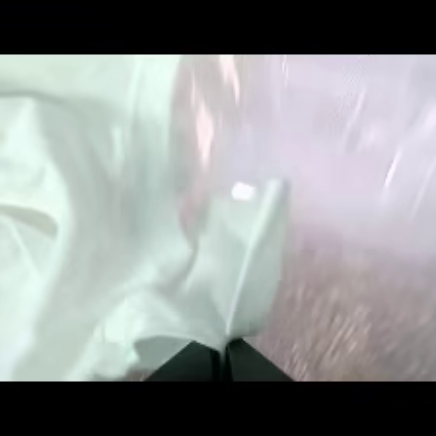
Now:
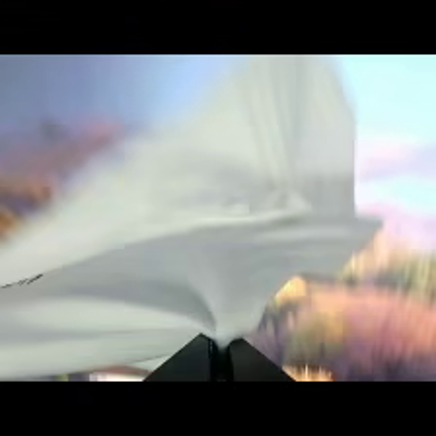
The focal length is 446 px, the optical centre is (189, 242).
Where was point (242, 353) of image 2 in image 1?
on the gripper
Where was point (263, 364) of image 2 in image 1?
on the gripper
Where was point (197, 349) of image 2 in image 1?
on the gripper
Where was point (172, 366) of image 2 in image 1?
on the gripper
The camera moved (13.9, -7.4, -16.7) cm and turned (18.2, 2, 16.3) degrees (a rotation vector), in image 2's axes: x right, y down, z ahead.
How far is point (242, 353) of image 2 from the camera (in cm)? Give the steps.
In image 1: it moves with the camera, so can't triangulate
Depth ~ 16.1 cm
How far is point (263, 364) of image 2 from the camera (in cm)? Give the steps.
In image 1: it moves with the camera, so can't triangulate
Depth ~ 14.9 cm
